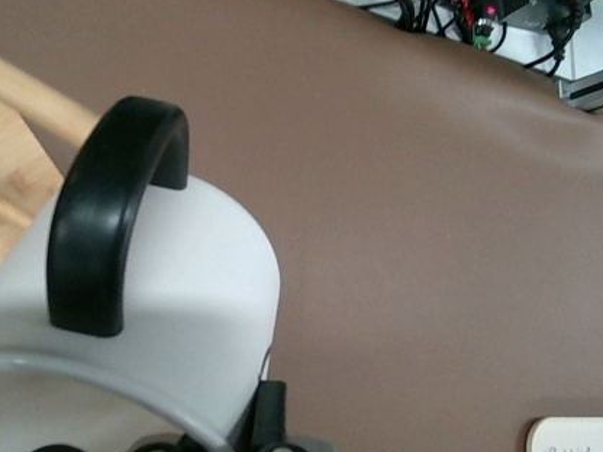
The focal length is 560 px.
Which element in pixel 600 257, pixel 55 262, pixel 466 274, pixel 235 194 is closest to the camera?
pixel 55 262

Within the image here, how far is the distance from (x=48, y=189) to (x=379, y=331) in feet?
1.106

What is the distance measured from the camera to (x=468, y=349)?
625mm

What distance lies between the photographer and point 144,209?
14.2cm

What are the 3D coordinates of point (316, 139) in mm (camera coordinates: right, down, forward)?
(15, -87, 566)

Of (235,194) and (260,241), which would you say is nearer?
(260,241)

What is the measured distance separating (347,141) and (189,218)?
0.451 meters

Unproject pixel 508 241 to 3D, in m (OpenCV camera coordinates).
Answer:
(0.245, 0.018, 0.676)

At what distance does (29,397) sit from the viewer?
16.4 cm

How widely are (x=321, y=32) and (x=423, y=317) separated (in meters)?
0.319

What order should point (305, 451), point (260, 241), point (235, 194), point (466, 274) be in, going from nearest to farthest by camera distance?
point (305, 451) → point (260, 241) → point (235, 194) → point (466, 274)

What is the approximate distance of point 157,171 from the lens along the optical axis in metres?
0.144

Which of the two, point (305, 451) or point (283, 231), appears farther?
point (283, 231)

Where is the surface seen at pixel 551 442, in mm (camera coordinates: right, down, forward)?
(290, 252, 661)

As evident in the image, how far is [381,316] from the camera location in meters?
0.575

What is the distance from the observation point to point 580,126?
2.525 feet

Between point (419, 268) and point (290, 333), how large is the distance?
169mm

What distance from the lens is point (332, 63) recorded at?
588mm

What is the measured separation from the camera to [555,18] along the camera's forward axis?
2.404 feet

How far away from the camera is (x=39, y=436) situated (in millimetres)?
163

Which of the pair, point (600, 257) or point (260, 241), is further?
point (600, 257)

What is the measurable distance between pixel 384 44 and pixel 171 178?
530mm
